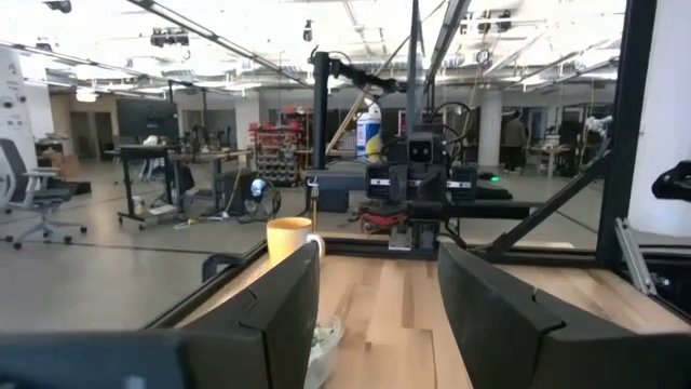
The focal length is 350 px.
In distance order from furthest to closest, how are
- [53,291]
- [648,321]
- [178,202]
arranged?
[178,202] > [53,291] > [648,321]

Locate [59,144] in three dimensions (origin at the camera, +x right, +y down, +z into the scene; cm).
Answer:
(-312.1, -58.2, 373.4)

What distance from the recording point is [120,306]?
1929 mm

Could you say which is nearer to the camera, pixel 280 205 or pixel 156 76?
pixel 280 205

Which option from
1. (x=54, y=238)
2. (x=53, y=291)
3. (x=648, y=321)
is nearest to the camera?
(x=648, y=321)

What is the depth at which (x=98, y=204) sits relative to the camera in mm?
3829

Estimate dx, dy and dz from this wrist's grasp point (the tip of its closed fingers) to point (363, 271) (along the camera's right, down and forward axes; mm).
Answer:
(13, 96, 439)

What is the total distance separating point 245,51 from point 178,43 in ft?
2.710

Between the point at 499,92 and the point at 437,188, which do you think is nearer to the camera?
the point at 437,188

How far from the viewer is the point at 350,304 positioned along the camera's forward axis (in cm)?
45.9

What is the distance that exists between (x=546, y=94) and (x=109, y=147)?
17.031 ft

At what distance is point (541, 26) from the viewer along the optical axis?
12.374 ft

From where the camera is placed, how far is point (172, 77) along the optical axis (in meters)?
4.394

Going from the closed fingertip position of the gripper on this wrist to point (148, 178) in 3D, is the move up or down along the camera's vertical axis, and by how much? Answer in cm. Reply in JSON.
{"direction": "up", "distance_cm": 23.0}

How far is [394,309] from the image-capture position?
447mm

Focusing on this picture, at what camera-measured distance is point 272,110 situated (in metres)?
4.343

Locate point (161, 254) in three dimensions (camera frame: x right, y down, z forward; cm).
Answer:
(-140.4, 42.2, 260.3)

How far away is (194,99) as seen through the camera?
4.370 metres

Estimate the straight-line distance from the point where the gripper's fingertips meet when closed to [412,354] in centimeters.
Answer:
29.9

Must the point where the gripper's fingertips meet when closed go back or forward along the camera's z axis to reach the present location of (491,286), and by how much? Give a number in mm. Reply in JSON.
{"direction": "back", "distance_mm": 34}

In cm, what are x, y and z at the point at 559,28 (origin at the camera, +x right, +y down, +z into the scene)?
(228.7, -183.6, 375.0)

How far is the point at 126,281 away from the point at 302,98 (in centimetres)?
290.3

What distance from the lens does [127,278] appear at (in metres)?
2.248

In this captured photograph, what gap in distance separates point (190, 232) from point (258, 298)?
10.878 ft

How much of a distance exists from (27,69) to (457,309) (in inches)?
199.72

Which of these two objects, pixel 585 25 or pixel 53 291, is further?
pixel 585 25

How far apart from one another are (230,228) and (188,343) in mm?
3345
